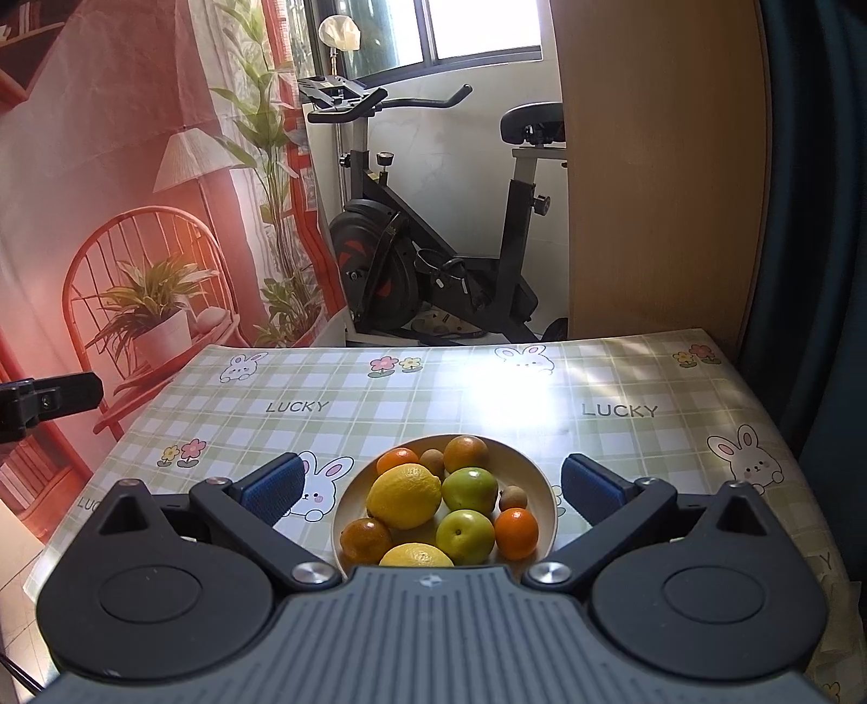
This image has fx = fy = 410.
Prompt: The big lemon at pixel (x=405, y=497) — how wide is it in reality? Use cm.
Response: My estimate is 5.7 centimeters.

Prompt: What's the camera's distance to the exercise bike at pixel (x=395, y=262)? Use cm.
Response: Depth: 129.8 centimeters.

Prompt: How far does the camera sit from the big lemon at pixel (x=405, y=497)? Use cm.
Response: It's 31.4 centimeters away.

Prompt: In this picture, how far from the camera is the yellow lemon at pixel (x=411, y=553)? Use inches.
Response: It's about 10.8 inches away.

